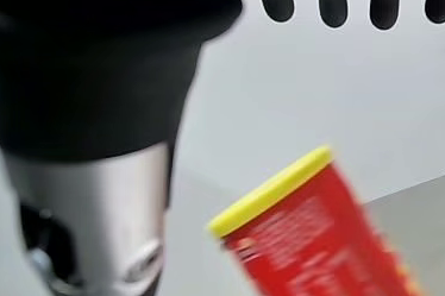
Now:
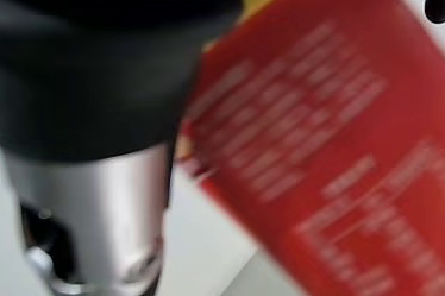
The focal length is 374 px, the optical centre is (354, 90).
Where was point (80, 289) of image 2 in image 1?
on the gripper
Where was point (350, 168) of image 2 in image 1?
[289, 249]
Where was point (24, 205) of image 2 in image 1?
on the gripper
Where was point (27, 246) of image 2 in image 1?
on the gripper
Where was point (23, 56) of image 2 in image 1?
on the gripper
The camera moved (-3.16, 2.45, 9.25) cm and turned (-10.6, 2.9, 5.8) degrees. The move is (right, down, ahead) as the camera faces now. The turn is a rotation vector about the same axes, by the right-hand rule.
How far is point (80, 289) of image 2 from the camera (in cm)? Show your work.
In image 1: it moves with the camera, so can't triangulate
Depth ≈ 6.3 cm
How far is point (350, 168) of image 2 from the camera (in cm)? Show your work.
In image 1: (289, 249)
Lens distortion: small
Corrected for the turn = (289, 249) rotated by (10.6, -2.9, -5.8) degrees = (286, 180)
Disparity in x = 286 - 350 = -64 px
Pixels from centre = 286 - 354 = -68 px
Depth = (focal length × move right - pixels from centre × move ahead) / disparity = (374 × (-3.16) - (-68) × 9.25) / (-64) = (-1181.84 - (-629)) / (-64) = -552.84 / (-64) = 8.6 cm
